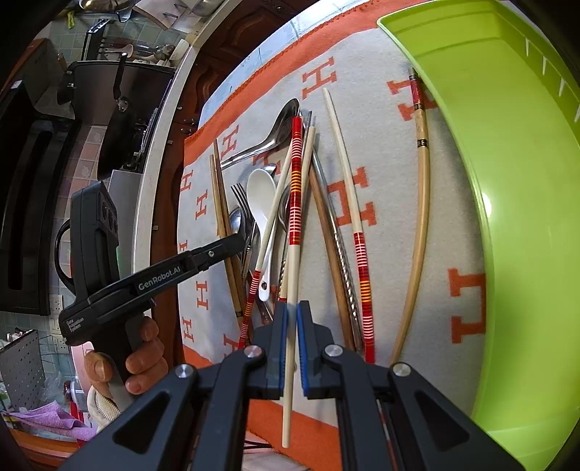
the point at (331, 427) z-depth: 14cm
the point at (334, 176) depth (from camera): 17cm
closest between the point at (380, 390) and the point at (234, 101): the point at (380, 390)
camera range to the point at (191, 142): 42cm
farther from lens, the point at (331, 259) or the point at (292, 75): the point at (292, 75)
